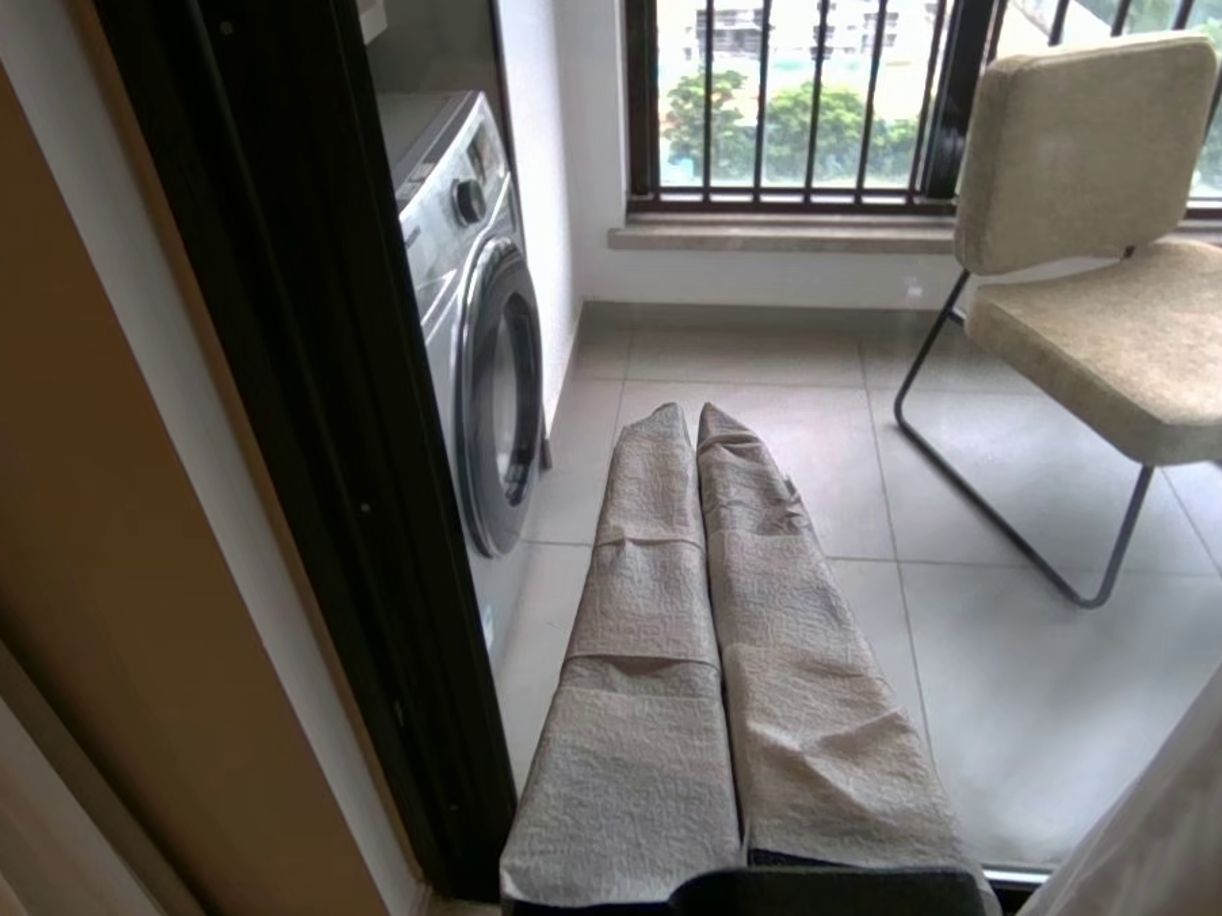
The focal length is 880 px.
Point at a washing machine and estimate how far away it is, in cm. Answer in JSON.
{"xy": [436, 126], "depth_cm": 117.6}
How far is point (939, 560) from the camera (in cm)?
166.3
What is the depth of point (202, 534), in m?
0.63
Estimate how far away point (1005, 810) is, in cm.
129.4
